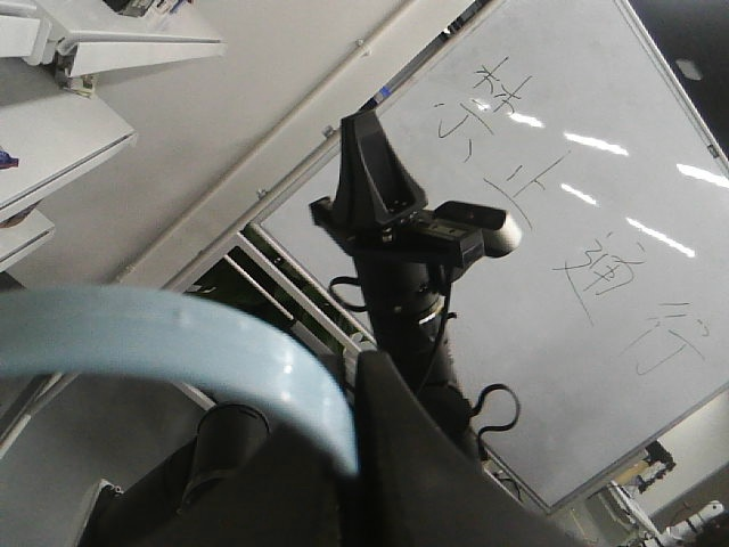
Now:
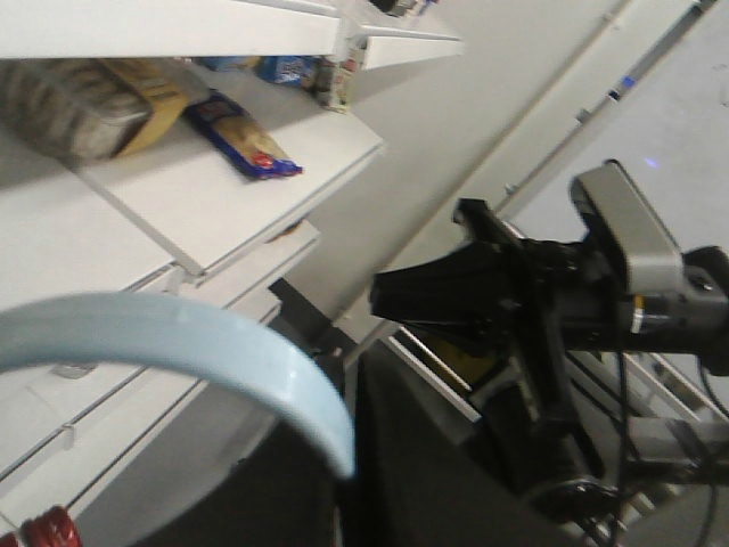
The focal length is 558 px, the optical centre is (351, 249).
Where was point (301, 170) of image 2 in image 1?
[17, 162]
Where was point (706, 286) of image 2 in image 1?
moved
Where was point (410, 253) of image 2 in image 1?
[165, 250]
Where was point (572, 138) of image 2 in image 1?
[319, 152]
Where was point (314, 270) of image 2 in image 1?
[51, 265]
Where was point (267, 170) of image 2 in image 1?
out of view
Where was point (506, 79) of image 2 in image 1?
[266, 85]
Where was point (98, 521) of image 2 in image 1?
out of view
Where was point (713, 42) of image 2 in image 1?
[434, 83]
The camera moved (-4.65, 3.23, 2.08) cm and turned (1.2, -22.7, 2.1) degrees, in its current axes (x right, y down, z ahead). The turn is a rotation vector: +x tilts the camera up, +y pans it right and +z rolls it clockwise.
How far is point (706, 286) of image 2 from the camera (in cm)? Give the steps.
Same point in image 1: it moved, so can't triangulate
Estimated depth ~ 34.5 cm
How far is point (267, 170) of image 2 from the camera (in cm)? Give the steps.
Same point in image 1: out of view, so can't triangulate
Estimated depth ~ 80.8 cm
